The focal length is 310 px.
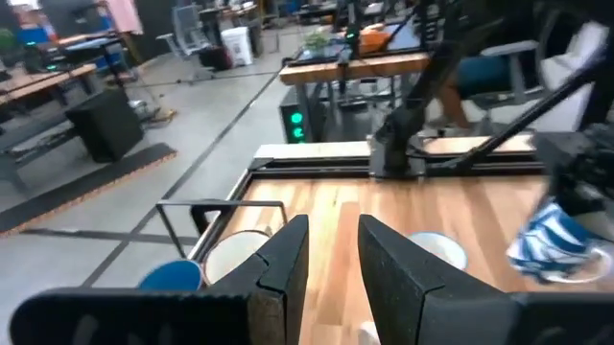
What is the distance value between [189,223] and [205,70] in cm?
481.3

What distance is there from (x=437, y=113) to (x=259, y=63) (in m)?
4.71

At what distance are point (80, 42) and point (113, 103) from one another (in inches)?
54.22

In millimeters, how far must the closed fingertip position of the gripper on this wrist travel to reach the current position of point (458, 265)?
342

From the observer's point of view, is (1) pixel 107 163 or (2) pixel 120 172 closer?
(2) pixel 120 172

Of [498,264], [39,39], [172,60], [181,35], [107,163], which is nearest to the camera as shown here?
[498,264]

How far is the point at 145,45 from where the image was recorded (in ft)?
18.02

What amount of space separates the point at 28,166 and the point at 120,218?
203.0 cm

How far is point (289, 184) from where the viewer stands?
79.2 cm

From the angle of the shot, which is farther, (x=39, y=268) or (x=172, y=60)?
(x=172, y=60)

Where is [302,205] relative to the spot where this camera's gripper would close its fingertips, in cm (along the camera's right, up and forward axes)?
(-2.5, -4.9, 60.0)

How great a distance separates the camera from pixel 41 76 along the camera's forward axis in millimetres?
3192

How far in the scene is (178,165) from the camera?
3.00m

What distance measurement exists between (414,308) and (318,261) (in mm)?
515

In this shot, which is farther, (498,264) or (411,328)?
(498,264)

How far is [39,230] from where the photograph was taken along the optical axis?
2.36 metres

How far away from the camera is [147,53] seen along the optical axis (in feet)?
18.18

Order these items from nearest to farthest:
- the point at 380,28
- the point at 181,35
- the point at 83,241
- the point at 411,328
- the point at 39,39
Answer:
the point at 411,328
the point at 380,28
the point at 83,241
the point at 39,39
the point at 181,35

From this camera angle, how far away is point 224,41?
5.78 m

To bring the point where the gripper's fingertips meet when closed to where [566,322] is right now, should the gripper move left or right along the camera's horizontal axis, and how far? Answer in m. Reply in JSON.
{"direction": "right", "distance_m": 0.020}

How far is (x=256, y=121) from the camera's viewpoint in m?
3.66

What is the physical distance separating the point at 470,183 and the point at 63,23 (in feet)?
17.12

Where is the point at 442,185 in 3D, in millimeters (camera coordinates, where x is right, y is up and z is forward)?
(298, -22, 691)

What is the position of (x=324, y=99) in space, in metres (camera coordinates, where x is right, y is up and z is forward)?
(0.148, 0.721, 2.930)

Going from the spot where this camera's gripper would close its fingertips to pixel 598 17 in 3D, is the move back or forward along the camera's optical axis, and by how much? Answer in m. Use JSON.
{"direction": "forward", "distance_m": 0.234}

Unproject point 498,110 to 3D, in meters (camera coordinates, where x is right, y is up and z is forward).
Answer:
(1.427, 0.490, 2.322)

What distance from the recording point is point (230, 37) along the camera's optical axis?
18.956 feet
